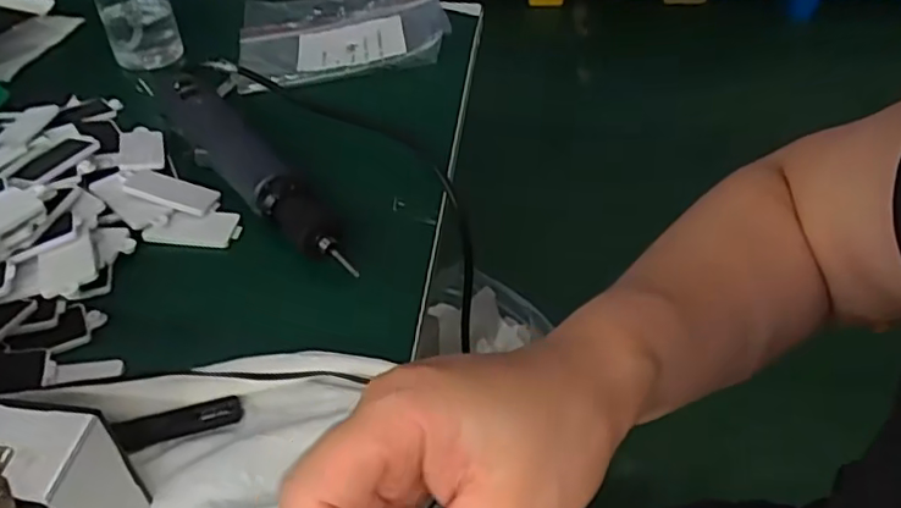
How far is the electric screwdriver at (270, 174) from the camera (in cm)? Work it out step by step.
Edges: (167, 77), (356, 277)
Actual size across the line of sight ≈ 19.8 cm
Size in the image = √((356 - 167)² + (277 - 77)²) = 275 px
Focal length ≈ 700 px
Distance from the camera = focal length · actual size / size in the image = 700 · 19.8 / 275 = 50.4 cm
